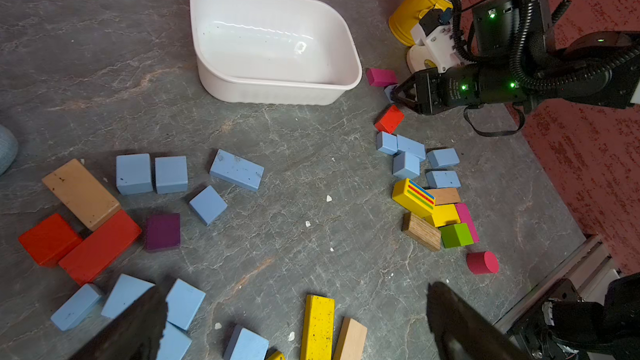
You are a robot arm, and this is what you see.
How should I move — left/right, up/down — so the gripper aims at the white tub seen at (x=274, y=46)? -> 0.036 m left, then 0.028 m up
whats the distance to the purple block seen at (x=162, y=226) from the gripper fingers -> ~0.206 m
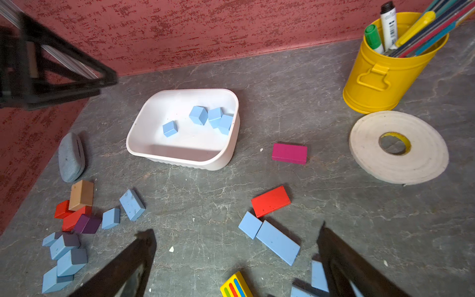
whats the distance to the tape roll seen at (x=413, y=167) from the gripper fingers -> ~0.311 m
